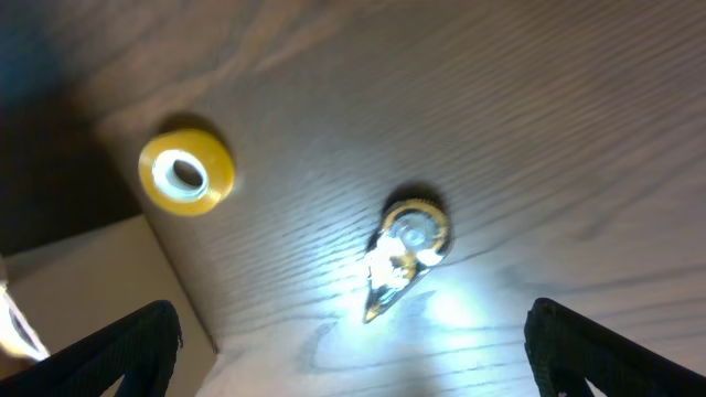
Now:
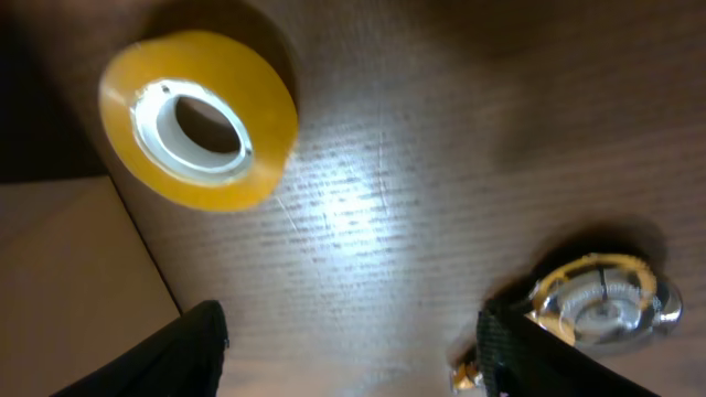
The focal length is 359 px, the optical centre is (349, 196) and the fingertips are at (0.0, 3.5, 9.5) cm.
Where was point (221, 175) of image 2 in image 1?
[195, 196]
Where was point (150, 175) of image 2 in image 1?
[163, 201]
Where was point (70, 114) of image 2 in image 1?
[125, 181]
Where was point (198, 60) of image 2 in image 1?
[182, 140]
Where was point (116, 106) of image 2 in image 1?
[145, 167]
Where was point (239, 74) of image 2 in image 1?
[200, 144]
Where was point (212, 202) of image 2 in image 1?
[192, 210]
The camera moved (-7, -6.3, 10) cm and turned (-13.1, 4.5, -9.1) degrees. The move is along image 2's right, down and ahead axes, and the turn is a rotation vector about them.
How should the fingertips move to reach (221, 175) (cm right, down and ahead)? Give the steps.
Same point in image 1: (195, 196)
Lens distortion: small
Corrected for the turn = (195, 196) rotated by (13.1, -4.5, 9.1) degrees = (163, 82)
Shift in y = 82 − 175 = -93 px
Pixels from centre = 82 − 196 = -114 px
Depth = (focal length × move down − pixels from centre × move ahead) / shift = (359 × (-6.3) − (-114) × 10) / (-93) = (-2261.7 − (-1140)) / (-93) = -1121.7 / (-93) = 12.1 cm
Right of the camera = (x − centre x) × depth / focal length = (221 − 349) × 12.1 / 359 = -4.3 cm
Down from the camera = (y − centre y) × depth / focal length = (175 − 196) × 12.1 / 359 = -0.7 cm
From the fingertips = (right, down, depth) − fingertips = (-4.3, -0.7, 12.1) − (0.0, 3.5, 9.5) = (-4.3, -4.2, 2.6) cm
Would closing now pinch that exact spot? no
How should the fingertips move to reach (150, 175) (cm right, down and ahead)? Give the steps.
Same point in image 1: (163, 201)
Lens distortion: small
Corrected for the turn = (163, 201) rotated by (13.1, -4.5, 9.1) degrees = (127, 82)
Shift in y = 82 − 175 = -93 px
Pixels from centre = 82 − 196 = -114 px
Depth = (focal length × move down − pixels from centre × move ahead) / shift = (359 × (-6.3) − (-114) × 10) / (-93) = (-2261.7 − (-1140)) / (-93) = -1121.7 / (-93) = 12.1 cm
Right of the camera = (x − centre x) × depth / focal length = (150 − 349) × 12.1 / 359 = -6.7 cm
Down from the camera = (y − centre y) × depth / focal length = (175 − 196) × 12.1 / 359 = -0.7 cm
From the fingertips = (right, down, depth) − fingertips = (-6.7, -0.7, 12.1) − (0.0, 3.5, 9.5) = (-6.7, -4.2, 2.6) cm
Would closing now pinch that exact spot? no
